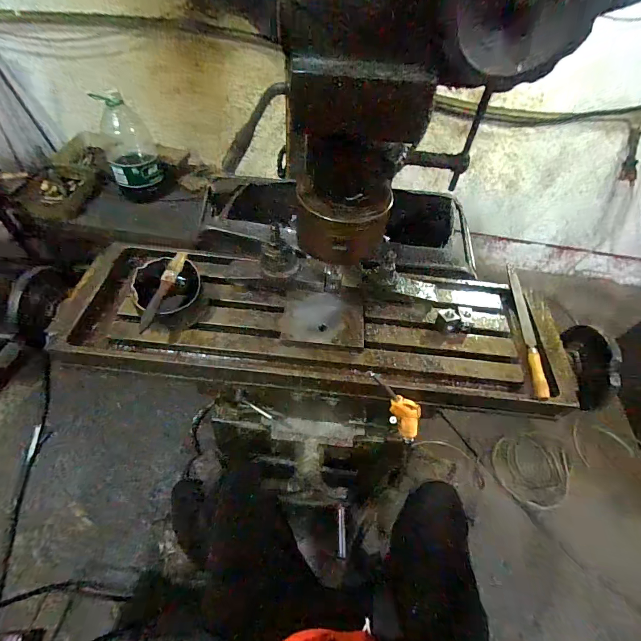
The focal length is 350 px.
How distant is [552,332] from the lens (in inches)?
23.64

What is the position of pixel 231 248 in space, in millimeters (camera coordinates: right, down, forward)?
(-163, -131, 634)

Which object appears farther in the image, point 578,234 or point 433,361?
point 578,234

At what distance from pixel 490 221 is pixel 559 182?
0.311 m

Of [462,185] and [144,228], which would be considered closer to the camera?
[144,228]

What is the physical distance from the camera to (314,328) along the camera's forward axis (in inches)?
21.62

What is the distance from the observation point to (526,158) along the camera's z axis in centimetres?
150.3

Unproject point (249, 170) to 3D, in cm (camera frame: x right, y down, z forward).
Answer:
(-32.8, -69.1, 160.8)

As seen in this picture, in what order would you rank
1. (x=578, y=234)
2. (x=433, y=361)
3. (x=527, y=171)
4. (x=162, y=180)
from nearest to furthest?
(x=433, y=361) < (x=162, y=180) < (x=527, y=171) < (x=578, y=234)

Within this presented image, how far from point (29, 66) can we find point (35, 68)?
23 millimetres

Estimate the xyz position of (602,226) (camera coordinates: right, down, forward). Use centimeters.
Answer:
(140.8, -46.6, 173.8)

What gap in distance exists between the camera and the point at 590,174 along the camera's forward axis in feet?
4.972

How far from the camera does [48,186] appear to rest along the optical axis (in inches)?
52.24

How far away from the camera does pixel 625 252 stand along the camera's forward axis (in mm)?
1854

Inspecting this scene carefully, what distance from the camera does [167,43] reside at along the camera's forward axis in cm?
141.4

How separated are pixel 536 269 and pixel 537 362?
1702mm

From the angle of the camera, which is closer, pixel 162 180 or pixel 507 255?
pixel 162 180

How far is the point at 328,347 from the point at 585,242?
1.890 metres

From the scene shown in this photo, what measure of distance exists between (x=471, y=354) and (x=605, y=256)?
193.7cm

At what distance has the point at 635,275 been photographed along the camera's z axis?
1951 mm

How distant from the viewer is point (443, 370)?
0.545m

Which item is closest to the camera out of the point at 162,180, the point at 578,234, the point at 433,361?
the point at 433,361

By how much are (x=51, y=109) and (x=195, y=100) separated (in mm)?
686
